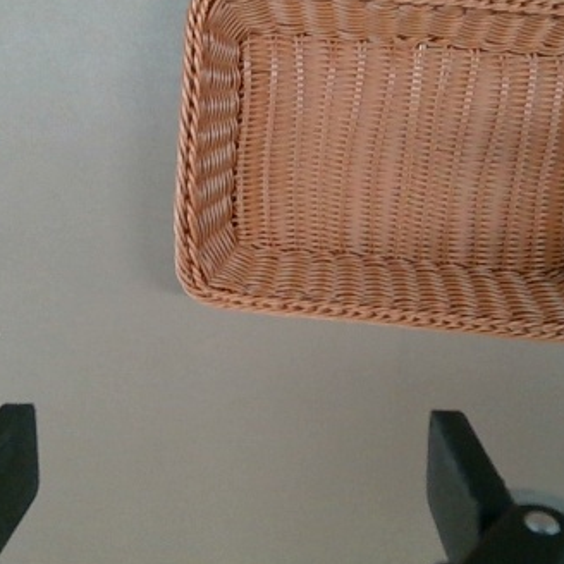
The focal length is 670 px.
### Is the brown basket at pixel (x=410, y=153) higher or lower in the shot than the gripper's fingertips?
Higher.

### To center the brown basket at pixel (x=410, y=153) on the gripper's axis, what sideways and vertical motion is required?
Right: 11.8 centimetres and up: 6.2 centimetres.

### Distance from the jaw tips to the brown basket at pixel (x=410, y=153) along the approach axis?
37.7 centimetres.

